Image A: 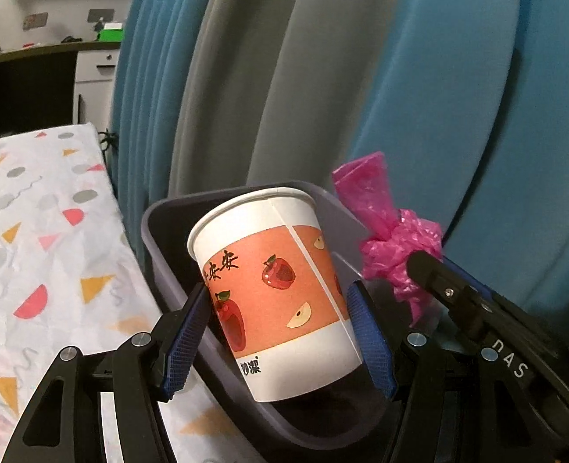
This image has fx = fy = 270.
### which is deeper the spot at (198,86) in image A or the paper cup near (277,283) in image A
The spot at (198,86) in image A

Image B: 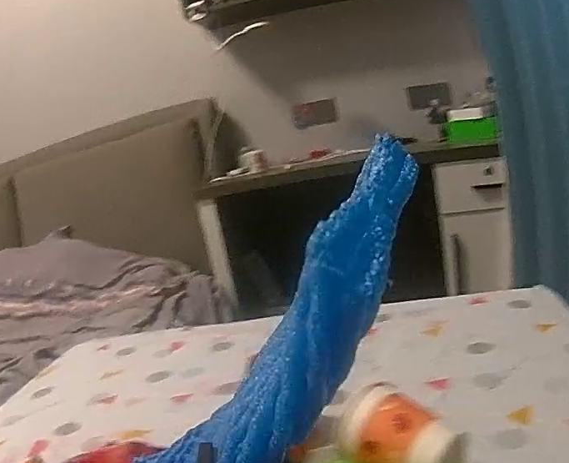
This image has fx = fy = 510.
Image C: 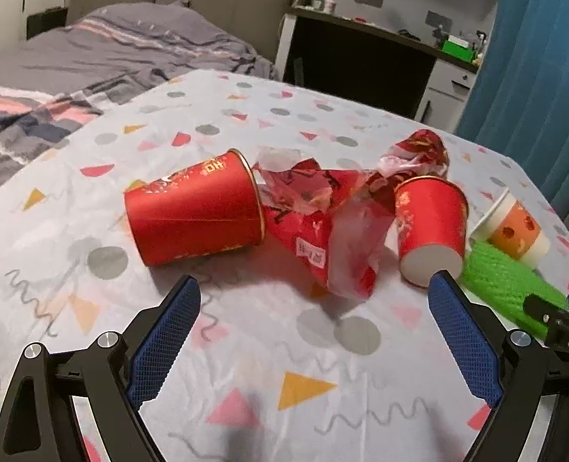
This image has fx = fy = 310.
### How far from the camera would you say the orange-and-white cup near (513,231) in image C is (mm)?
236 millimeters

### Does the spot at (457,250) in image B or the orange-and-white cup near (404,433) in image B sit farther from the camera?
The spot at (457,250) in image B

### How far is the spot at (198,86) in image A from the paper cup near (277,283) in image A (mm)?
321 millimeters

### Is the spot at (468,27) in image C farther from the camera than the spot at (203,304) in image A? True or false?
True

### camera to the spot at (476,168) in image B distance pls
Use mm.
1411 millimeters

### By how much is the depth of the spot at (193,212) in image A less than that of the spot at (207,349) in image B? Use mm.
448 millimeters

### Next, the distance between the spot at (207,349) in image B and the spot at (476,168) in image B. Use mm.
1038 millimeters

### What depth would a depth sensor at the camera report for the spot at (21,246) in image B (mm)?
2044 millimeters

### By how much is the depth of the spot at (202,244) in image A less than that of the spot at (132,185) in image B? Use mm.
1782 millimeters

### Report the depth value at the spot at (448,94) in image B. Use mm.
1925 millimeters

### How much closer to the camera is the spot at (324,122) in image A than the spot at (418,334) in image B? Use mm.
317 millimeters

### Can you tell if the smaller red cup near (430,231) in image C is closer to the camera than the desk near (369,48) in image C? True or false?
True

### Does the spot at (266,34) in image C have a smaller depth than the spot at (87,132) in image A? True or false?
False

